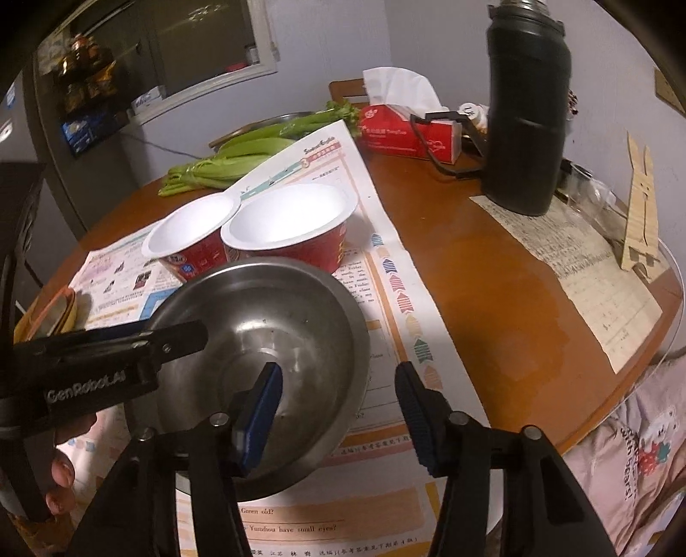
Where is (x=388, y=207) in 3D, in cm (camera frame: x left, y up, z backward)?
(-5.3, 10.1, -27.5)

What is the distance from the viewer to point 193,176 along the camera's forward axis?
387 mm

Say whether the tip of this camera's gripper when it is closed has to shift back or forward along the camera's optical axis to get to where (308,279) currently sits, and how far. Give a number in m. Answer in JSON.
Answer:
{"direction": "forward", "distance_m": 0.024}

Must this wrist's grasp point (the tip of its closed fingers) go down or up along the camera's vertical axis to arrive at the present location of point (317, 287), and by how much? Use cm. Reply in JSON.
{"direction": "up", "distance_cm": 4.3}

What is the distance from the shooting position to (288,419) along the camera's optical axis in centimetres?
13.7

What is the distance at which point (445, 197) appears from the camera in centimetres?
28.3

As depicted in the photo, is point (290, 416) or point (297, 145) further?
point (297, 145)

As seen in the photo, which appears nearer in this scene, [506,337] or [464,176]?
[506,337]

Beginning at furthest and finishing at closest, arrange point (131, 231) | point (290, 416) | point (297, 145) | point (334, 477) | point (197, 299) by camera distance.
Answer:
point (131, 231) > point (297, 145) > point (197, 299) > point (290, 416) > point (334, 477)

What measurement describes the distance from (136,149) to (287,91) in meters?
0.892

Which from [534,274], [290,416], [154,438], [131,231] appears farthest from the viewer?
[131,231]

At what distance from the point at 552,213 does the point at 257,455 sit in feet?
1.284

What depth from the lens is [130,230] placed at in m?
0.371

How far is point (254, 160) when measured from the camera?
1.058 feet

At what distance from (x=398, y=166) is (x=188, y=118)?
1.305 meters

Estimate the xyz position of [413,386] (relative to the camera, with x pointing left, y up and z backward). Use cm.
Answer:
(-2.8, -3.3, -9.5)

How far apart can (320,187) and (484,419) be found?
21.4 centimetres

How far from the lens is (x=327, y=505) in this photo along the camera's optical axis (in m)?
0.103

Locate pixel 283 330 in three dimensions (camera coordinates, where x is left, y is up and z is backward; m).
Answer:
(0.037, -0.020, -0.167)

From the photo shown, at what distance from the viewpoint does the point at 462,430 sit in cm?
6.8

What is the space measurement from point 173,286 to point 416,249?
0.239 metres

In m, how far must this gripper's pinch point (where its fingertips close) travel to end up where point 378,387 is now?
0.029

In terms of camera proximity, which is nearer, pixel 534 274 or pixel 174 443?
pixel 174 443

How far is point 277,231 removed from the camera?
0.223 m

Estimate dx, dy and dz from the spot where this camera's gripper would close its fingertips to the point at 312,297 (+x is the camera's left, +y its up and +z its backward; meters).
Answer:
(0.018, 0.038, -0.026)

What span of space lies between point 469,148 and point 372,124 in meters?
0.194

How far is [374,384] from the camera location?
0.146 metres
